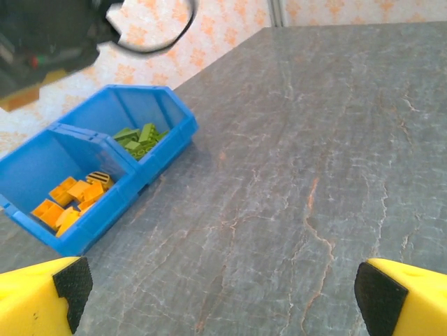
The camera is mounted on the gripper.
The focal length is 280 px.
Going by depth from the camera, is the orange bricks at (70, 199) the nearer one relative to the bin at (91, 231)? nope
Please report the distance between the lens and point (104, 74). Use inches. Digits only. 25.4
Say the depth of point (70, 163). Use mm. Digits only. 562
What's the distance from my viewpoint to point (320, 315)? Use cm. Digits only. 25.9
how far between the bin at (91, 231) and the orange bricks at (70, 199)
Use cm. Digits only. 14.5
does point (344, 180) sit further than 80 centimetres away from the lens nope
